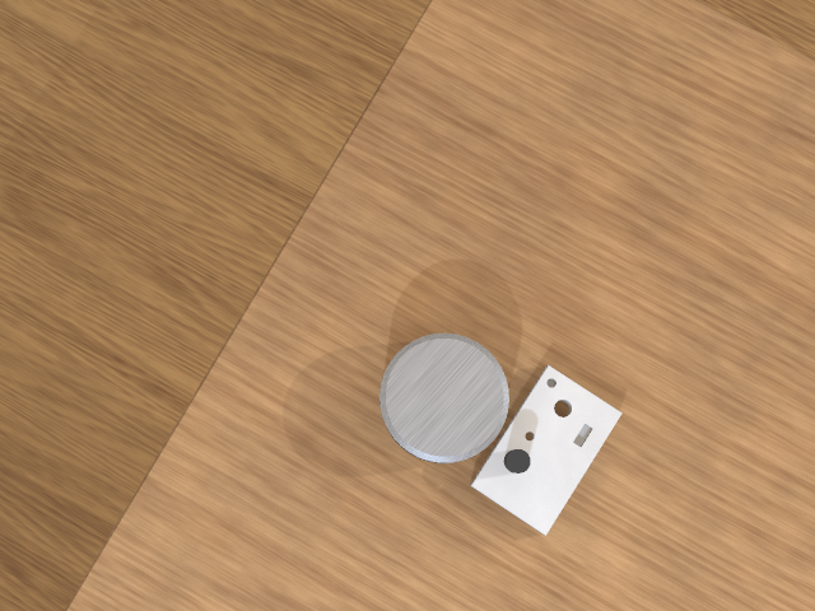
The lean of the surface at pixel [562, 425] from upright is 90 deg.
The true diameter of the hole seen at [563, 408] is 1.2 centimeters.
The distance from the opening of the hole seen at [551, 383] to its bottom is 1.0 centimeters.
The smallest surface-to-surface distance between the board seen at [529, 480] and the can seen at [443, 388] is 0.4 centimeters.
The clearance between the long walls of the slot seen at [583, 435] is 0.6 centimeters.
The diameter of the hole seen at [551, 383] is 0.6 centimeters.
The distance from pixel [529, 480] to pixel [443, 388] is 8.6 centimeters.
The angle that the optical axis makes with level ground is 81 deg.
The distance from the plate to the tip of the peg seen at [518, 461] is 1.7 centimeters.
